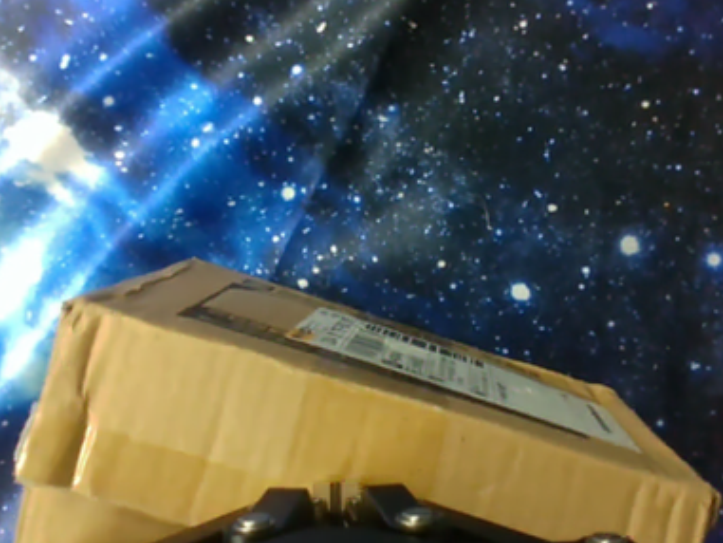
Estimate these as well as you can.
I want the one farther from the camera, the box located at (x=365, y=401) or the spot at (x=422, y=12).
the spot at (x=422, y=12)
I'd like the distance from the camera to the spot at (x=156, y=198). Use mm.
~400 millimetres
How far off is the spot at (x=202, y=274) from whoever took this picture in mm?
~376 millimetres
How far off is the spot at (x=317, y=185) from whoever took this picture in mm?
~399 millimetres
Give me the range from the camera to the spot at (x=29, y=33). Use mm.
~401 millimetres
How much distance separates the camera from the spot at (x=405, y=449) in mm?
~265 millimetres
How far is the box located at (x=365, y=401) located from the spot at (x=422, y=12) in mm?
~196 millimetres
